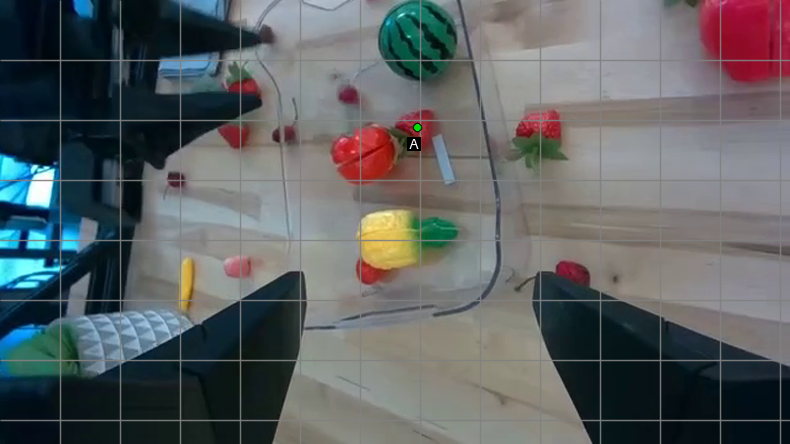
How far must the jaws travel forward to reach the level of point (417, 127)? 9.5 in
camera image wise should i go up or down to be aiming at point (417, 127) Up
